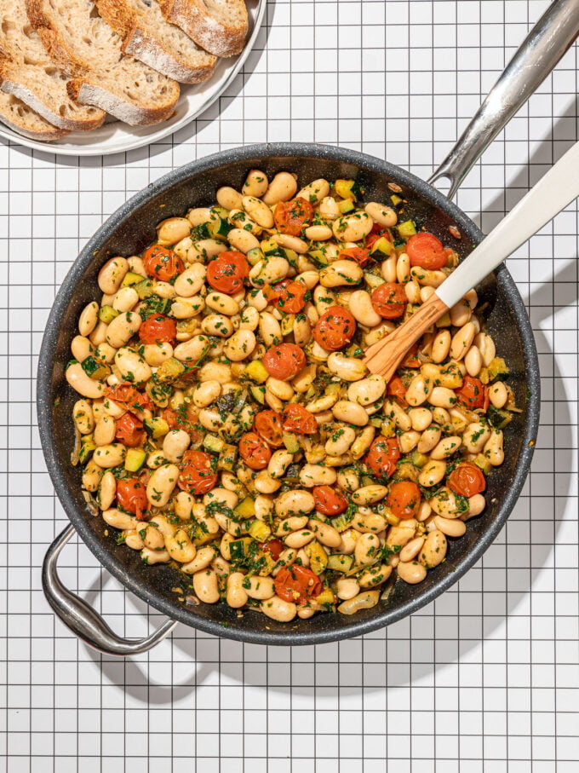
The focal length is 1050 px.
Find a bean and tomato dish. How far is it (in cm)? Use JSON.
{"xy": [283, 401], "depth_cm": 62.2}
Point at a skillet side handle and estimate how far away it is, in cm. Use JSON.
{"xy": [87, 614], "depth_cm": 63.4}
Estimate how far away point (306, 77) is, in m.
0.678
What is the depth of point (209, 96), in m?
0.668
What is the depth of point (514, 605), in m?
0.692
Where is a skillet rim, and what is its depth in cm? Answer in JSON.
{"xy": [47, 388], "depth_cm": 61.0}
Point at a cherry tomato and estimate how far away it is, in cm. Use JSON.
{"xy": [297, 584], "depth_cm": 62.3}
